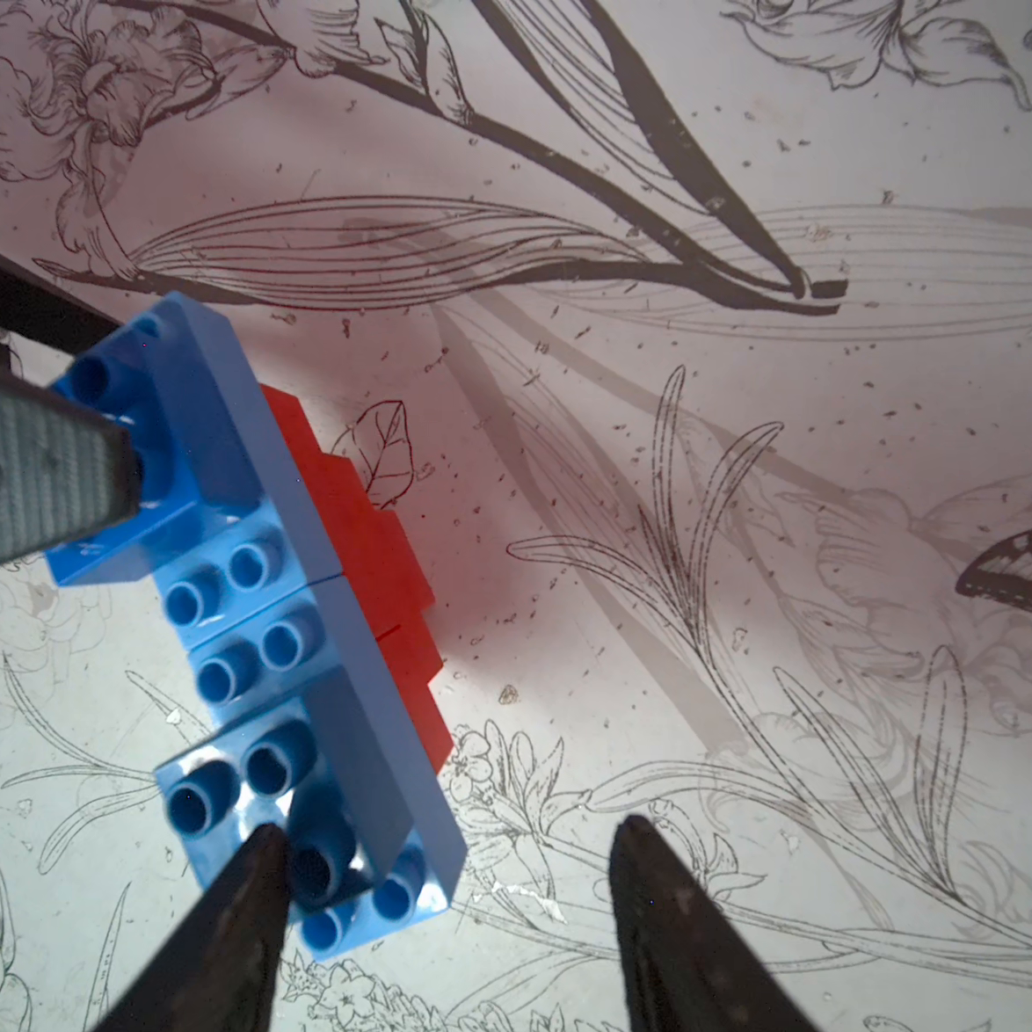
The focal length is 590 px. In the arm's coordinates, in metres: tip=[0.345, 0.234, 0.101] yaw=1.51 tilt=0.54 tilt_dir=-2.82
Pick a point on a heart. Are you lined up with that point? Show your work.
Heart: pixel (262, 565)
Spot straight below the gripper: (520, 701)
Error right in the image ~ -0.040 m
Error up in the image ~ 0.043 m
Image right, in the arm's axes = (cos(yaw), sin(yaw)) = (cos(1.51), sin(1.51)) = (0.061, 0.998)
Image up, in the arm's axes = (-sin(yaw), cos(yaw)) = (-0.998, 0.061)
Move = error right * image right + error up * image up = -0.040 * (0.061, 0.998) + 0.043 * (-0.998, 0.061) = (-0.045, -0.037) m
Target = tip + move = (0.345, 0.234) + (-0.045, -0.037) = (0.300, 0.197) m
Distance to move = sqrt((-0.045)**2 + (-0.037)**2) = 0.058 m
Lined up (within 0.02 m)? 0.058 >= 0.02, so no
